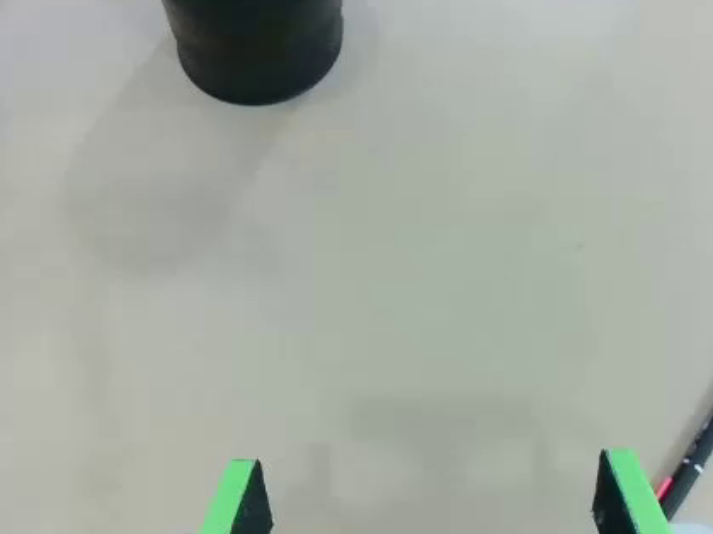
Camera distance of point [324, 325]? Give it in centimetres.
About 26.6 centimeters from the camera.

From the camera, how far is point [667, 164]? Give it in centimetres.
The depth is 29.0 centimeters.

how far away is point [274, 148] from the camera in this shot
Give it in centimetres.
Its depth is about 28.0 centimeters.

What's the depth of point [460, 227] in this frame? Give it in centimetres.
27.8 centimeters or so.

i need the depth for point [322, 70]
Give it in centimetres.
Its depth is about 28.4 centimeters.

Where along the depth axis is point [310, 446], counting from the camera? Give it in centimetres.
Roughly 25.7 centimeters.

